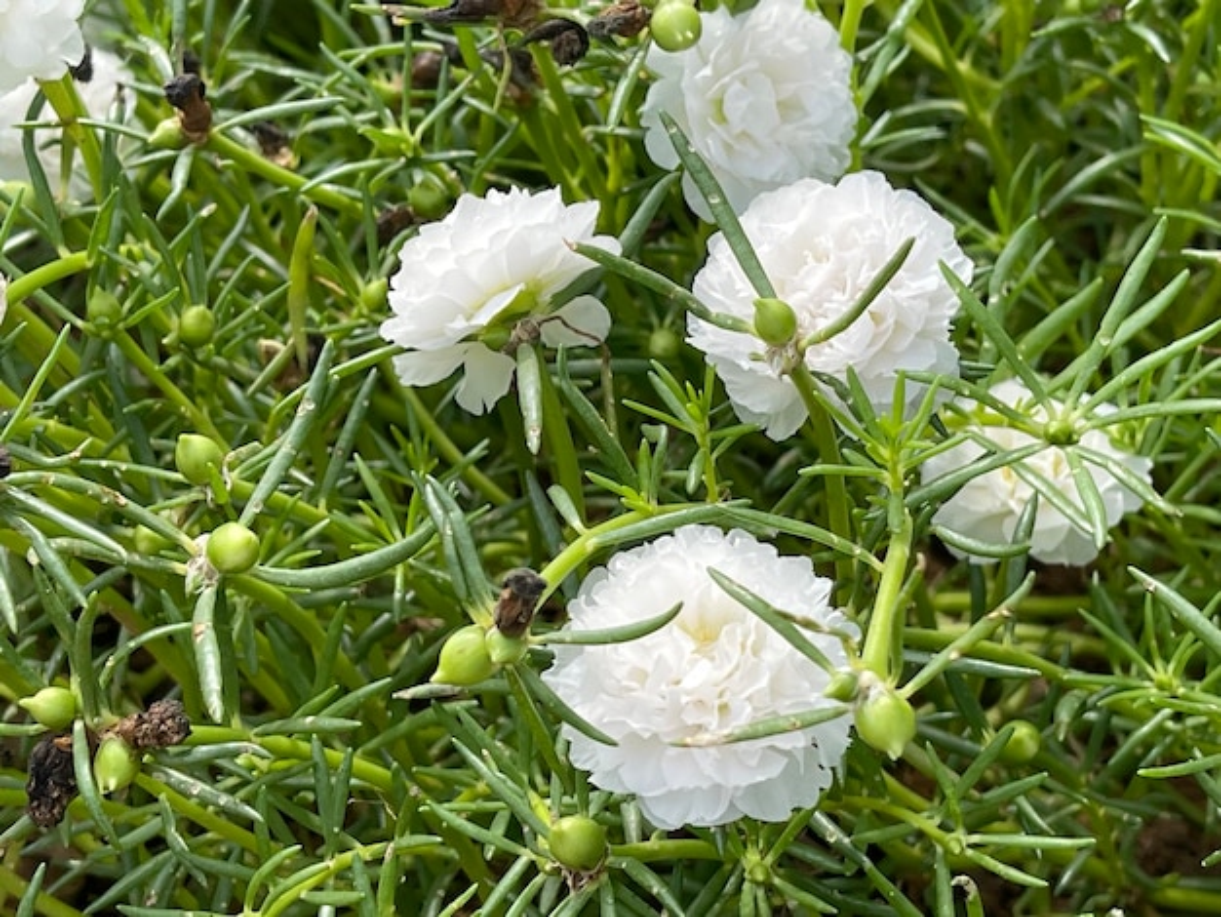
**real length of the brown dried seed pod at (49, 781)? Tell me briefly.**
About 0.5 in.

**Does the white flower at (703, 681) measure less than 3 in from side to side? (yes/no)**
yes

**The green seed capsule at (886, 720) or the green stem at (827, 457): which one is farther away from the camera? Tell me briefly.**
The green stem is the farther one.

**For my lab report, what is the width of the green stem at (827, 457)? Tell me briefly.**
I'd say 0.1 in.

